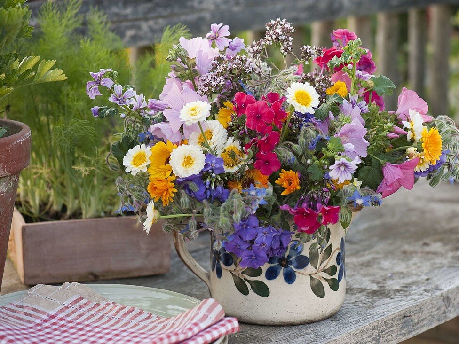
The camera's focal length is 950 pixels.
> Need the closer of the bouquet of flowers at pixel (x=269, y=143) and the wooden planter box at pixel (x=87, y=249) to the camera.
Out of the bouquet of flowers at pixel (x=269, y=143) and the wooden planter box at pixel (x=87, y=249), closest to the camera is the bouquet of flowers.
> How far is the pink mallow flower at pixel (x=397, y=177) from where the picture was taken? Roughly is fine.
The estimated depth of the pink mallow flower at pixel (x=397, y=177) from the camera is 1105mm.
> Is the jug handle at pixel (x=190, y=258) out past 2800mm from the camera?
no
